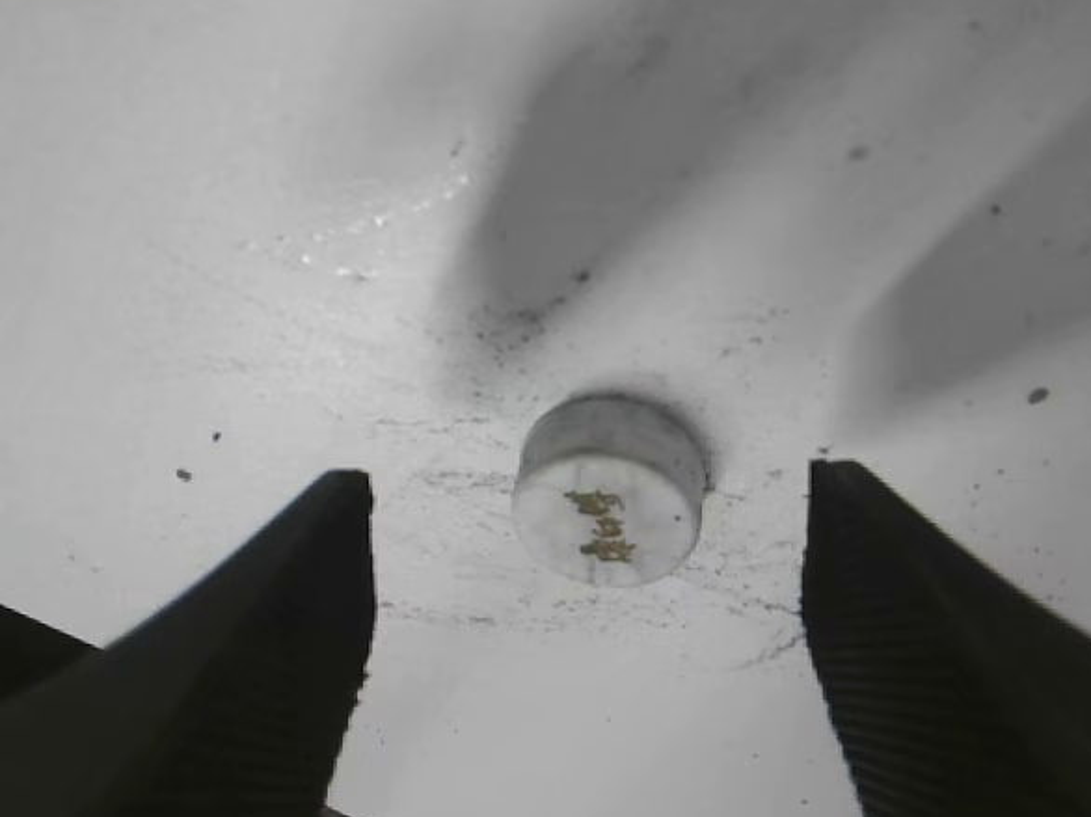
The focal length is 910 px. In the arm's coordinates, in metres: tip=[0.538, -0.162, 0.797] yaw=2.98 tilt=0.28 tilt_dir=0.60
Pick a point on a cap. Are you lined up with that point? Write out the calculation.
Cap: at (613, 488)
Where the gripper would land: (606, 474)
Error right in the picture ≈ 0.001 m
Error up in the picture ≈ -0.003 m
Picture right, in the arm's axes = (cos(yaw), sin(yaw)) = (cos(2.98), sin(2.98)) = (-0.987, 0.161)
Picture up, in the arm's axes = (-sin(yaw), cos(yaw)) = (-0.161, -0.987)
Move = error right × picture right + error up × picture up = 0.001 × (-0.987, 0.161) + (-0.003) × (-0.161, -0.987) = (-0.001, 0.003) m
New position = tip + move = (0.538, -0.162) + (-0.001, 0.003) = (0.537, -0.159) m
Length of the move = √((-0.001)² + 0.003²) = 0.003 m
Lined up (within 0.02 m)? 0.003 < 0.02, so yes
